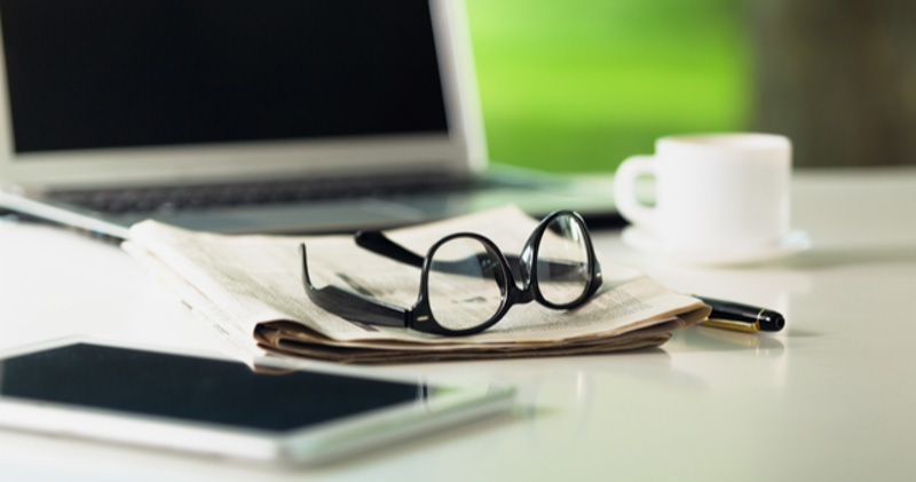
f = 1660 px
the white coffee mug at (710, 190) span:
10.1 cm.
the saucer at (717, 253) depth estimate:
94.6 cm.
the saucer at (717, 253) to the eyeglass lens at (465, 284) dist:
22.9 cm.
farther from camera (the white coffee mug at (710, 190) vs the eyeglass lens at (465, 284)):
The white coffee mug.
the eyeglass lens at (465, 284) physical width:
4.2 cm.
front-most of the folded newspaper at (306, 330), the laptop keyboard at (252, 192):
The folded newspaper.
